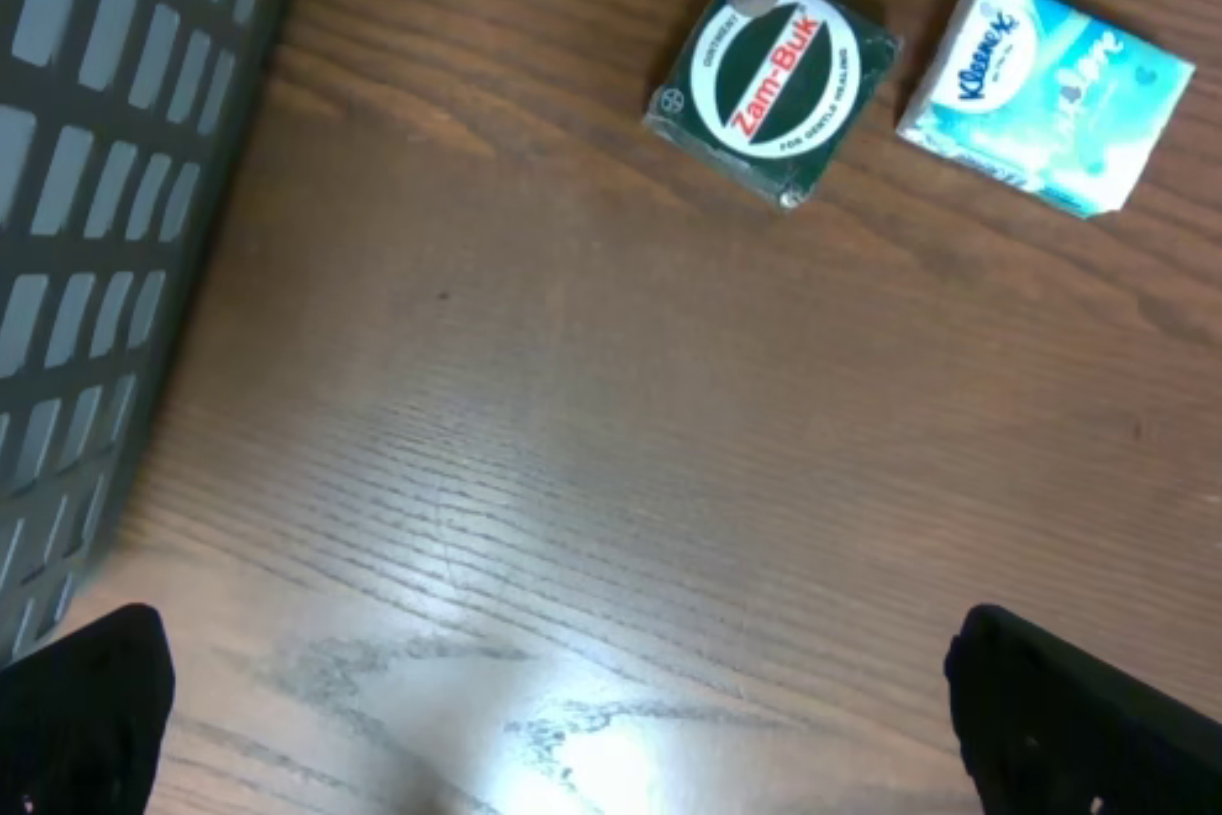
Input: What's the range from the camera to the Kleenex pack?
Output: ~257 mm
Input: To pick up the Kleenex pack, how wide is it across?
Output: ~74 mm
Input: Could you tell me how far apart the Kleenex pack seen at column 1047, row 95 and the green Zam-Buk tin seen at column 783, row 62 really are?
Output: ~85 mm
